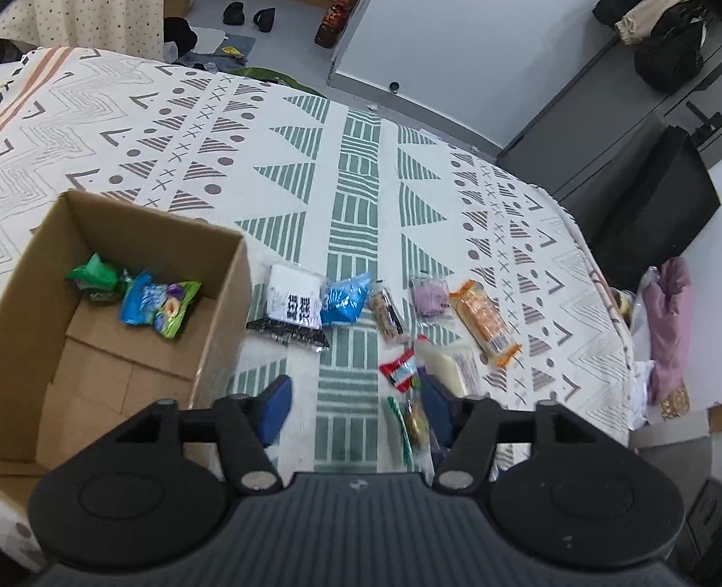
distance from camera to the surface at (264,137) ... 14.9 inches
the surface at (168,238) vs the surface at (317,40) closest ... The surface at (168,238)
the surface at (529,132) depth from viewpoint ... 51.9 inches
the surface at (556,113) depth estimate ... 44.9 inches
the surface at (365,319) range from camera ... 12.8 inches
